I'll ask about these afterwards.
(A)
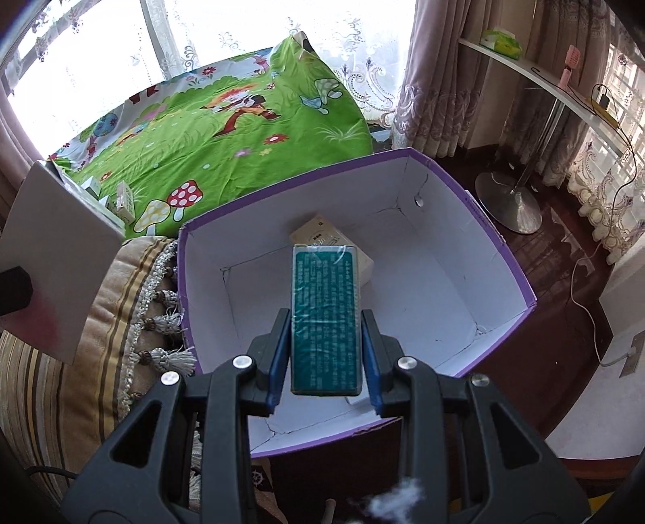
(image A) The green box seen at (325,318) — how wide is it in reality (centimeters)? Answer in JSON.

{"result_cm": 3}

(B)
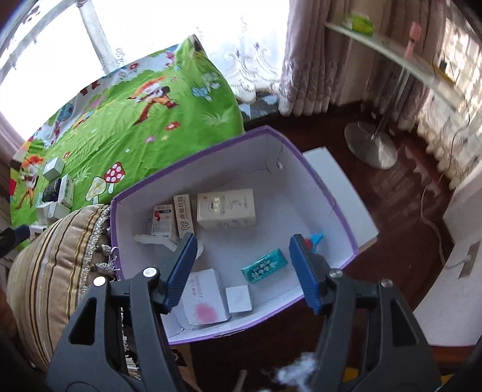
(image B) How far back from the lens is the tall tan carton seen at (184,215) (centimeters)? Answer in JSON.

{"result_cm": 32}

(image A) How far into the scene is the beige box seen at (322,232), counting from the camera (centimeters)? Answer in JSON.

{"result_cm": 30}

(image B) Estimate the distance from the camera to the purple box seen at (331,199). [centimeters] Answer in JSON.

{"result_cm": 22}

